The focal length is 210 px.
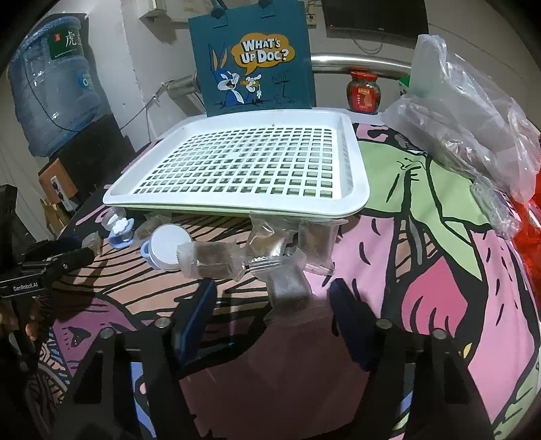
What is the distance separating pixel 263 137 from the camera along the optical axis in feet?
0.978

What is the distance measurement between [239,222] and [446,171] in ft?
0.942

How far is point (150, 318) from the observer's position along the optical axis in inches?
5.23

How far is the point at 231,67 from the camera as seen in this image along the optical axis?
0.364m

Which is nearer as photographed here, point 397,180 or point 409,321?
point 409,321

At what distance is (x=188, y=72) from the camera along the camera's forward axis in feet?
1.783

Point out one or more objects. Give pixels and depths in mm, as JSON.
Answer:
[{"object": "tray", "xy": [237, 203], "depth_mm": 154}]

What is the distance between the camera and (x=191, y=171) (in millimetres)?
257

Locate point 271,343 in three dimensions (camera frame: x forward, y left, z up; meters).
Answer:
(0.115, 0.001, -0.072)

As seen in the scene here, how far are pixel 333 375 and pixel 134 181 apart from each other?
332mm

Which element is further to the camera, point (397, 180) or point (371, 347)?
point (397, 180)

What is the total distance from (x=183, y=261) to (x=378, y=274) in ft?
0.462

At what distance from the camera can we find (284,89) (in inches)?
14.94

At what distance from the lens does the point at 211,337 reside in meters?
0.121

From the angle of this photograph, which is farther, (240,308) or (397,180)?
(397,180)

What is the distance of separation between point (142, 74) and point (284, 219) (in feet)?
1.926

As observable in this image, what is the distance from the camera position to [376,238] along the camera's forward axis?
158 mm

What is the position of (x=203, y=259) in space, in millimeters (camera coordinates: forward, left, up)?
(141, 49, -23)
